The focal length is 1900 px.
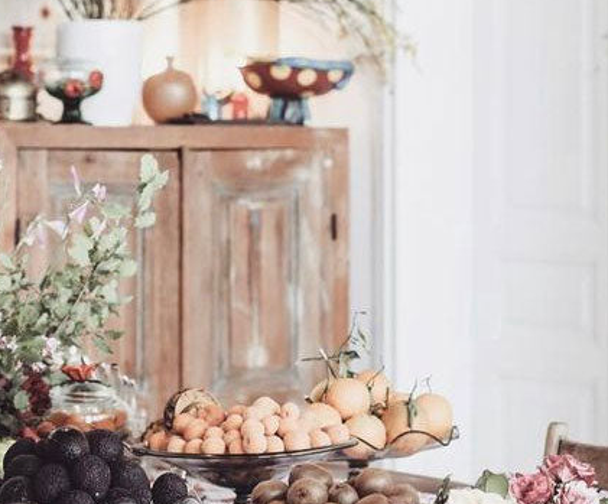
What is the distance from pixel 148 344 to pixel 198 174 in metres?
0.51

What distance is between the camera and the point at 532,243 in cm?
568

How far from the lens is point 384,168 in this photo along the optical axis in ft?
18.8

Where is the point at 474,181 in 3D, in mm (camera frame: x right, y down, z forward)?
(521, -216, 5854)

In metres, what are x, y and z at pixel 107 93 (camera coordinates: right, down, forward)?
(-0.58, -0.47, 5.57)

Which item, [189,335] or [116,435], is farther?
[189,335]

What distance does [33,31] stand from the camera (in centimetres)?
581

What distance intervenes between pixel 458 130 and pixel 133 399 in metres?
1.44

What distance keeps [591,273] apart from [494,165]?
1.60 ft

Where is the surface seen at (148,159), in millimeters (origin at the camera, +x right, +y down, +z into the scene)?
(-273, -162, 3315)

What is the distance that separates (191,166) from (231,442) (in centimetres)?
255

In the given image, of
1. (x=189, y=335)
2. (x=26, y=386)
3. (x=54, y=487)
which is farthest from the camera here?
(x=189, y=335)

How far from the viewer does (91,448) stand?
2675 mm

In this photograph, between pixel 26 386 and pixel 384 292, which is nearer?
pixel 26 386

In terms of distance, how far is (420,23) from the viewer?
5.75 metres

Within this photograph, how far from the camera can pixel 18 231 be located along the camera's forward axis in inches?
202

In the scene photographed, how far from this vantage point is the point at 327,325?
5.67 meters

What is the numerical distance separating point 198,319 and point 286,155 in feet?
1.81

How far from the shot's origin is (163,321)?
5398 mm

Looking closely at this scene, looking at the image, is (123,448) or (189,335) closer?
(123,448)

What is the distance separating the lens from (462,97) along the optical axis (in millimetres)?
5840

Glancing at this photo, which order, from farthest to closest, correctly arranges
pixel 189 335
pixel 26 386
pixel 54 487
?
pixel 189 335
pixel 26 386
pixel 54 487

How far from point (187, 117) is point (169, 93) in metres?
0.09
